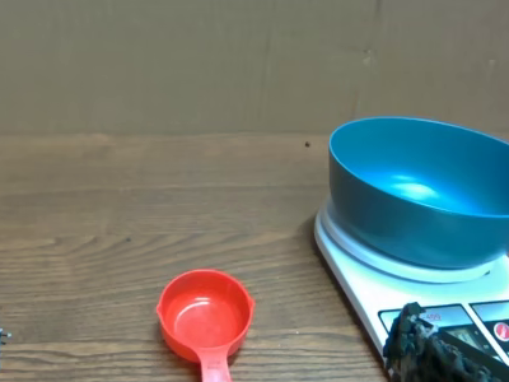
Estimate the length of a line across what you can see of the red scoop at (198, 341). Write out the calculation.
True size: about 4.9 cm
Endpoints: (164, 336), (239, 347)
Size in the image = sqrt((239 - 164)^2 + (347 - 336)^2) = 76 px
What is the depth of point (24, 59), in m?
0.546
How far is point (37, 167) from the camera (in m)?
0.516
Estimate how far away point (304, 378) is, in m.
0.274
